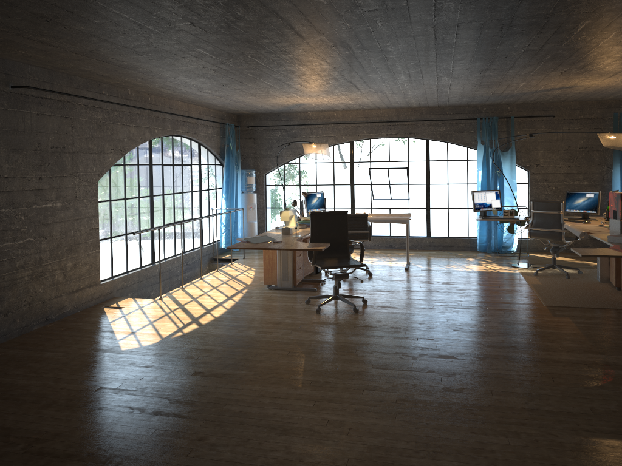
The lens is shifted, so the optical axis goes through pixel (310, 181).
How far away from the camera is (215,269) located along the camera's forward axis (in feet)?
29.3

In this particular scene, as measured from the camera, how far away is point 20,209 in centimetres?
495

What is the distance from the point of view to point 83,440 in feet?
9.82

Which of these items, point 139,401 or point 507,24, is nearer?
point 139,401

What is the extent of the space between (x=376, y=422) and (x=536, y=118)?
720 centimetres

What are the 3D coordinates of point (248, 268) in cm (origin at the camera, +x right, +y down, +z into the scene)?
(-94, 131, 802)

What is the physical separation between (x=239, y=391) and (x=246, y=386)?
0.09 m

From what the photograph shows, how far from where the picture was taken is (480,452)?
9.20 ft

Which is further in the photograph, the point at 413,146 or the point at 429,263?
the point at 413,146

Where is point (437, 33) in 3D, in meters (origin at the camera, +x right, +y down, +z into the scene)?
(0.96, -1.13, 4.09)

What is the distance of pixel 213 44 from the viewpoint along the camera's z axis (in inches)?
171

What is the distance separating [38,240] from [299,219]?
3468 mm

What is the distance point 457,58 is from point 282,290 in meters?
3.37

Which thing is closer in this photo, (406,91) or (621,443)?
(621,443)

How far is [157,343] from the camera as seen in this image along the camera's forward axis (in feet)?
15.2

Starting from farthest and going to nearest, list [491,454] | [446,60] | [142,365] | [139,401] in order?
[446,60], [142,365], [139,401], [491,454]

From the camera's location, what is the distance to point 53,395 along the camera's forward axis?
3.61 m

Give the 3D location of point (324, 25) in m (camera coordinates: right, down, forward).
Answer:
(0.10, -1.11, 3.82)

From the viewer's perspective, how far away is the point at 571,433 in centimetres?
299

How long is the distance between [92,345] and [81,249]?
1.46 meters

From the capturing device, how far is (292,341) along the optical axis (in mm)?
4646

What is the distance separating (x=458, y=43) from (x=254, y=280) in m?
4.20

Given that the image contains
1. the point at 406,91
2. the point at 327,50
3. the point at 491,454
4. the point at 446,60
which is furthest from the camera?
the point at 406,91
